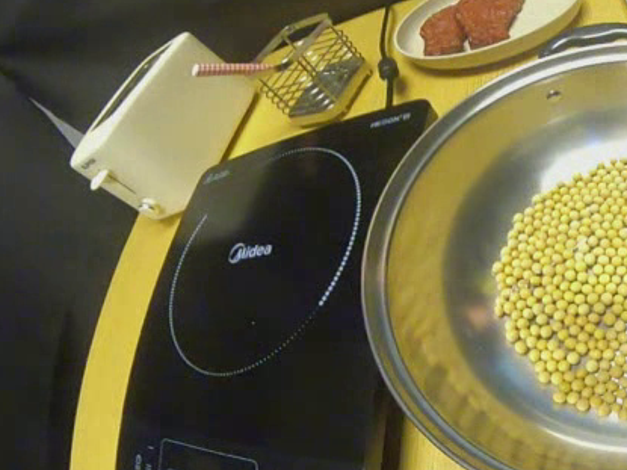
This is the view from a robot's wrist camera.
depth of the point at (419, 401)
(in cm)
19.9 cm from the camera.

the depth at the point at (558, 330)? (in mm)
Roughly 218 mm.

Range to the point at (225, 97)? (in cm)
I'd estimate 60.7 cm.

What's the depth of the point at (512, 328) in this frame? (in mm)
Maybe 234 mm.

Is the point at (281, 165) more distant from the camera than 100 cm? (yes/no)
No.

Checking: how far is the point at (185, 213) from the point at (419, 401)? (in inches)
About 13.9 in, straight-line.

